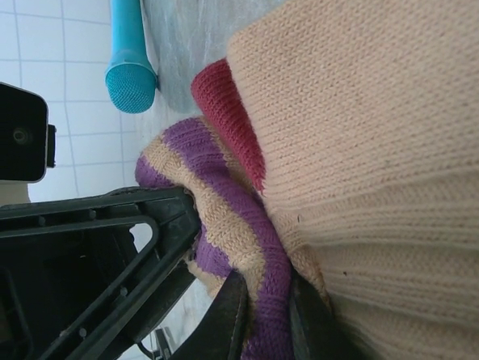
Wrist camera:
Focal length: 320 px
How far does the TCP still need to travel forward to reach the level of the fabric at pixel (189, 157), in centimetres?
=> Roughly 2.3cm ahead of the tips.
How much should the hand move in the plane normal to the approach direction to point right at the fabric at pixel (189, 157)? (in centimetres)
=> Move the gripper 2.6cm to the left and 3.1cm up.
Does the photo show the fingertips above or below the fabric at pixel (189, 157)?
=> The fingertips appear below the fabric at pixel (189, 157) in the photo.
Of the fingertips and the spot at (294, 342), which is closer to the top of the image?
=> The fingertips are closer to the top edge than the spot at (294, 342).
